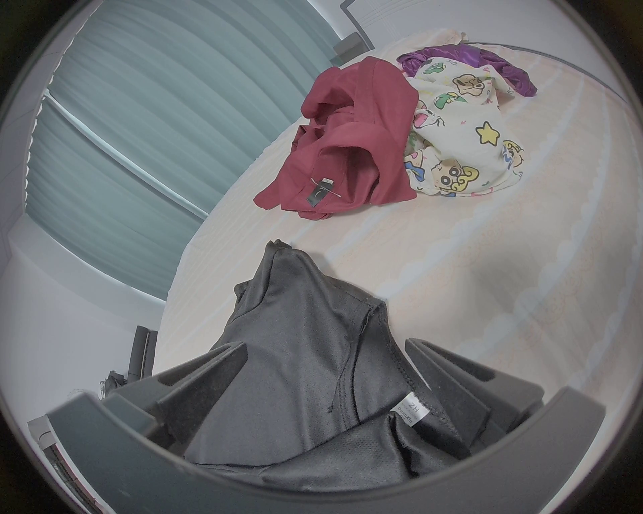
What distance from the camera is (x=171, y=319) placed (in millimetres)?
617

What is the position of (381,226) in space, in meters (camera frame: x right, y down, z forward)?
(0.064, -0.033, 0.178)

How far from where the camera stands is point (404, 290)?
136mm

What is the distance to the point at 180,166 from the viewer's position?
105.8 cm

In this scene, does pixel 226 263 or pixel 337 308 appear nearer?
pixel 337 308

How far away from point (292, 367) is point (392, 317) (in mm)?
110

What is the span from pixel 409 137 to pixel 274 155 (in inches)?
26.27

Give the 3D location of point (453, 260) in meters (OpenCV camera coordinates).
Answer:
(0.107, 0.002, 0.120)

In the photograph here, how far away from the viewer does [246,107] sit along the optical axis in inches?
37.92

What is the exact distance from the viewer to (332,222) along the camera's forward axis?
229 millimetres

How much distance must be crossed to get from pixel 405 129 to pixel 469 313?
0.176 m

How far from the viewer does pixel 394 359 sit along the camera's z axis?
11.4 cm

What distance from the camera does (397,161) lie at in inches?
5.68

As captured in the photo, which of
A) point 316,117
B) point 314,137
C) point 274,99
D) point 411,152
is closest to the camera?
point 411,152

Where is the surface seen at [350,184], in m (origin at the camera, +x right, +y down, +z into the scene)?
(0.031, -0.075, 0.171)

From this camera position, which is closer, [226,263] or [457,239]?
[457,239]

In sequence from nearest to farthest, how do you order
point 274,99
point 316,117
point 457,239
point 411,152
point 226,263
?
point 457,239 → point 411,152 → point 316,117 → point 226,263 → point 274,99

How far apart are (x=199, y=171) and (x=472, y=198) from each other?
5.427 ft

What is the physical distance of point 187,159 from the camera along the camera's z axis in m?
1.053

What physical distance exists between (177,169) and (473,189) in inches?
68.58

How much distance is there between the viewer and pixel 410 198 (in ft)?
0.551

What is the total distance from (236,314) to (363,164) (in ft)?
0.869

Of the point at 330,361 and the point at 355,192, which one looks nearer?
the point at 330,361
